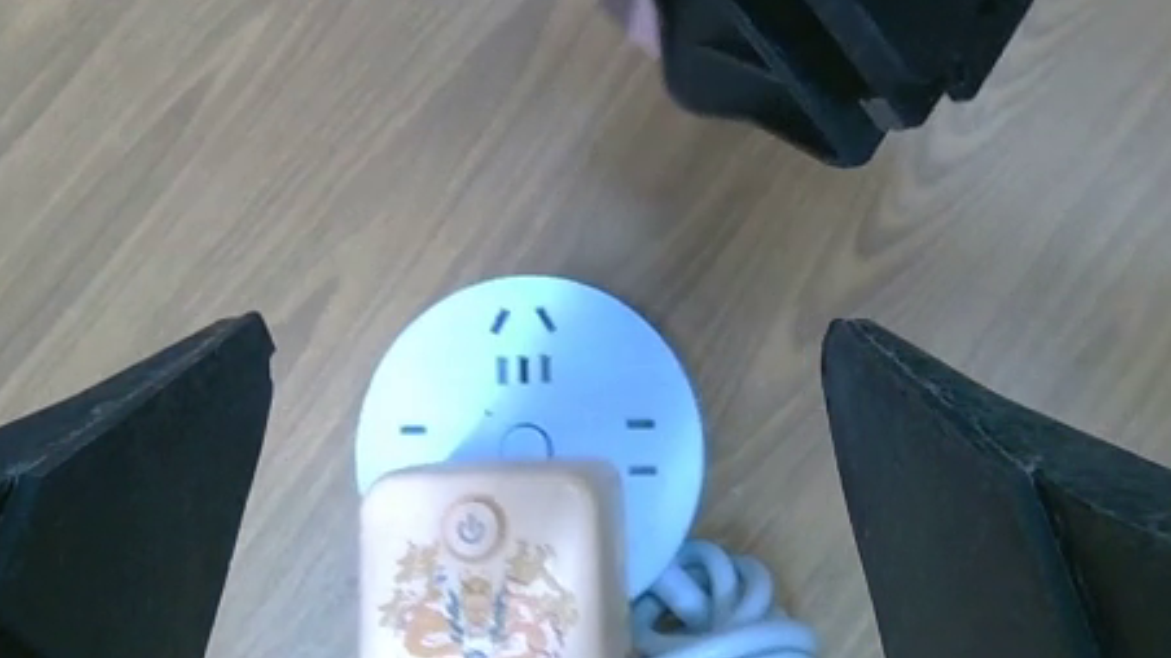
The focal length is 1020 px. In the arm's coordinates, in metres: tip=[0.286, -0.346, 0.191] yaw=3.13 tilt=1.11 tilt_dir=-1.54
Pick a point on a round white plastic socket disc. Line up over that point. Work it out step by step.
Round white plastic socket disc: at (516, 366)
Spot straight below the gripper: (606, 393)
Gap right in the image ≈ -0.026 m
Gap up in the image ≈ 0.009 m
Image right, in the arm's axes = (cos(yaw), sin(yaw)) = (cos(3.13), sin(3.13)) = (-1.000, 0.012)
Image up, in the arm's axes = (-sin(yaw), cos(yaw)) = (-0.012, -1.000)
Move = gap right · image right + gap up · image up = -0.026 · (-1.000, 0.012) + 0.009 · (-0.012, -1.000) = (0.026, -0.009) m
New position = tip + move = (0.286, -0.346) + (0.026, -0.009) = (0.312, -0.355) m
Length of the move = √(0.026² + (-0.009)²) = 0.028 m
Lined up to begin with (within 0.02 m)? 0.028 ≥ 0.02, so no
